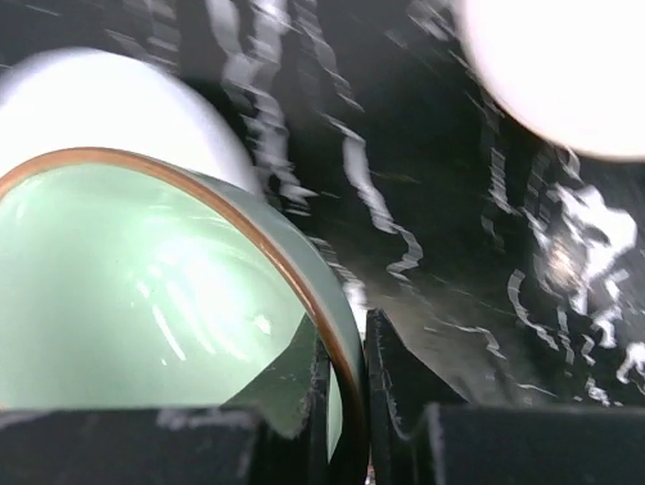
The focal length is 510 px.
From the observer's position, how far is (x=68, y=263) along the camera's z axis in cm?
15.1

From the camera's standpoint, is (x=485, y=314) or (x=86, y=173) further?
(x=485, y=314)

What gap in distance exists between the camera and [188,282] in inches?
6.03

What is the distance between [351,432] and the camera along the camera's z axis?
4.18 inches

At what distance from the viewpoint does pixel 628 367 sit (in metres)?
0.220

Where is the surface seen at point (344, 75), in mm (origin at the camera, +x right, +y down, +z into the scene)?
(12, -84, 254)

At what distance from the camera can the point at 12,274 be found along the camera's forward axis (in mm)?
147

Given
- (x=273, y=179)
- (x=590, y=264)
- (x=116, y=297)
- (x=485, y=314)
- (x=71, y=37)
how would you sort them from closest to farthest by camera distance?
(x=116, y=297)
(x=590, y=264)
(x=485, y=314)
(x=273, y=179)
(x=71, y=37)

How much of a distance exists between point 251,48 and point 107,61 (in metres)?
0.071

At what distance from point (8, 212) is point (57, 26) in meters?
0.237

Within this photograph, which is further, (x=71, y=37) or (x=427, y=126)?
(x=71, y=37)

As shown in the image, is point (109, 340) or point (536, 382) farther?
point (536, 382)

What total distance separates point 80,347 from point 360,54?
0.180m

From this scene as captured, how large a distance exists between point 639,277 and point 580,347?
4.2cm

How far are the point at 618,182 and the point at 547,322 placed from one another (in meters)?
0.071

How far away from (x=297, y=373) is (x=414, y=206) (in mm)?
168

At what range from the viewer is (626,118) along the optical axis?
16.8 centimetres

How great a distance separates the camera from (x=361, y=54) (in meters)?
0.249

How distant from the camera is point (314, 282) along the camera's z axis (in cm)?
10.6

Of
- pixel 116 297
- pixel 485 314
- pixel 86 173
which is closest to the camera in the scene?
pixel 86 173

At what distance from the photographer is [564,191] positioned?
221 mm

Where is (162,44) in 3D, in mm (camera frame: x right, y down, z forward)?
(-90, -112, 292)

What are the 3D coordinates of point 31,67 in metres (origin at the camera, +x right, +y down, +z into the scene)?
(-0.183, -0.110, 0.331)
